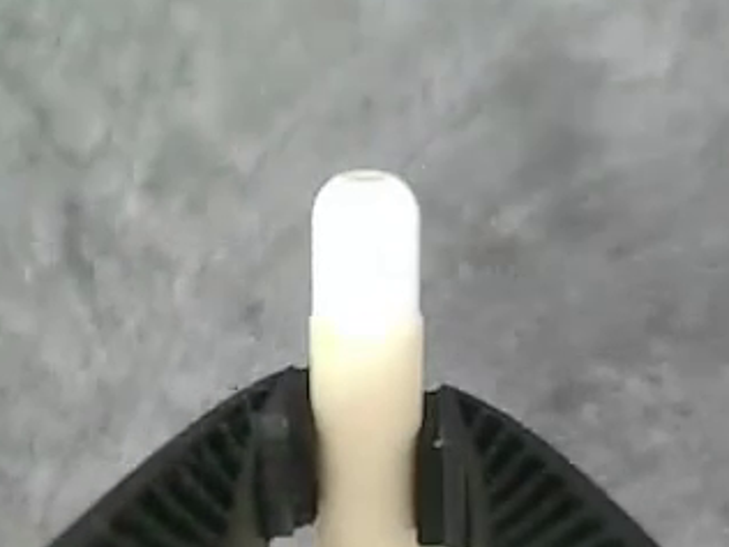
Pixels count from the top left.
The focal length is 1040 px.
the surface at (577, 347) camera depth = 17.1 cm
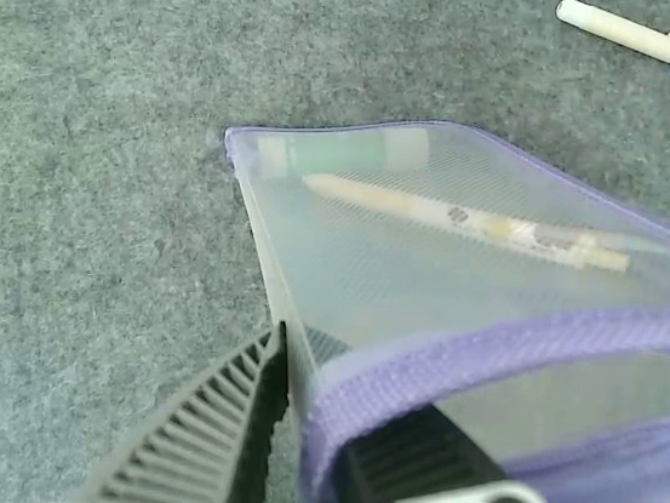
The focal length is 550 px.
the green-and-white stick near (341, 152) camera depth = 26.8 cm
